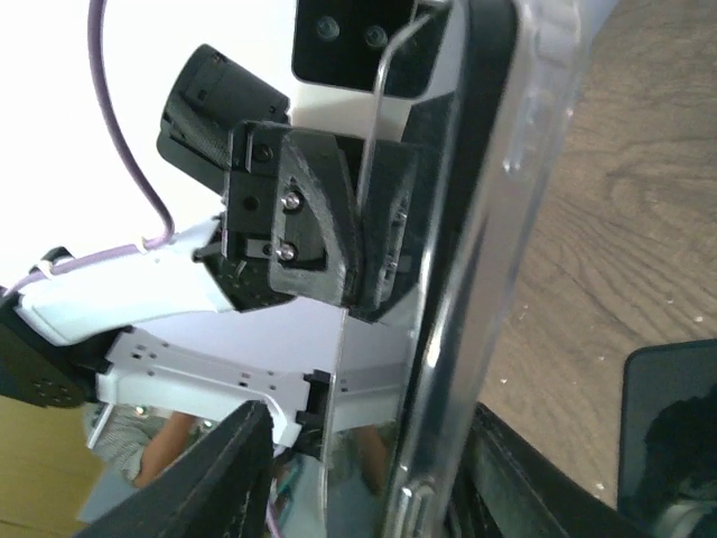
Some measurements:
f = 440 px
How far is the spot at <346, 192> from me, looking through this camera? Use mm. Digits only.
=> 139
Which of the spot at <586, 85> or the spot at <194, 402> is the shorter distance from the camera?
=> spot at <194, 402>
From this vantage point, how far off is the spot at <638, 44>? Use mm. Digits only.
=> 470
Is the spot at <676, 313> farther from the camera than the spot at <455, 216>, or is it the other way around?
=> spot at <676, 313>
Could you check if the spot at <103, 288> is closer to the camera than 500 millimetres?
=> Yes
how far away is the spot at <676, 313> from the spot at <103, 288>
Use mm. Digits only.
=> 418
